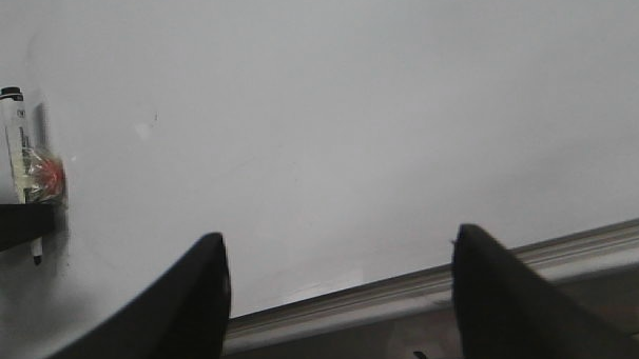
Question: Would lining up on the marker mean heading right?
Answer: no

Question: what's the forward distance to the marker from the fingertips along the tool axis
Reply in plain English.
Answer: 29.8 centimeters or so.

